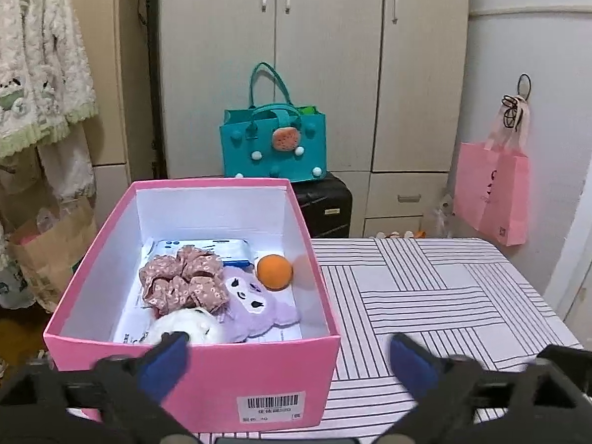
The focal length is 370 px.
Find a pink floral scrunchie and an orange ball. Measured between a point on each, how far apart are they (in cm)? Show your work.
Pink floral scrunchie: pixel (181, 280), depth: about 33.9 cm
Orange ball: pixel (275, 271), depth: about 43.6 cm
Difference in the image plane: about 8.6 cm
Depth difference = 43.6 - 33.9 = 9.7 cm
Total distance = sqrt(difference in the image plane^2 + depth difference^2) = sqrt(8.6^2 + 9.7^2) = 13.0 cm
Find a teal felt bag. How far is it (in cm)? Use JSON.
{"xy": [275, 143], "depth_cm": 98.1}
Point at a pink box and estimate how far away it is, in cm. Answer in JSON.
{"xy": [280, 361], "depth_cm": 23.5}
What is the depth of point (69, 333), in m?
0.25
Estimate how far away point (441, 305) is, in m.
0.44
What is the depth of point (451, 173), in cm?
133.6
